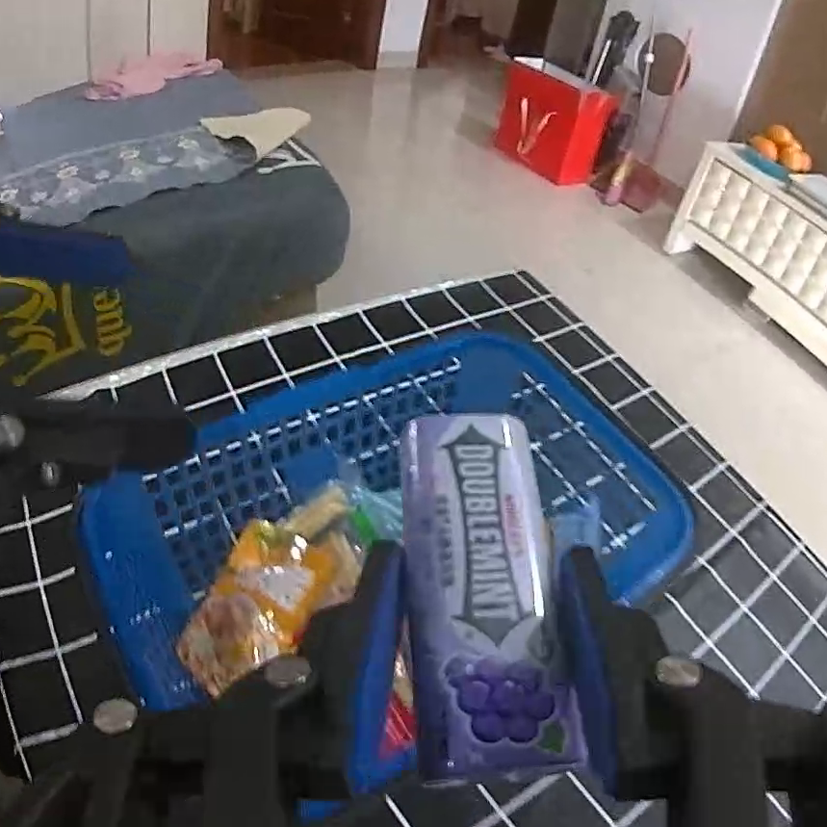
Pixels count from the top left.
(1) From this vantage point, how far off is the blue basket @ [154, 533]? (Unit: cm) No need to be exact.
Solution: Its depth is about 26 cm.
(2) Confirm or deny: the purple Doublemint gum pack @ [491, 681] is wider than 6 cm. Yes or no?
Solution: No.
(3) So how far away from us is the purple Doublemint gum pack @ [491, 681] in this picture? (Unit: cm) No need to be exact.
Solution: It's roughly 10 cm from the lens.
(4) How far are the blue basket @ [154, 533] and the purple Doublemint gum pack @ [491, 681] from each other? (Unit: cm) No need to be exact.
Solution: About 23 cm.
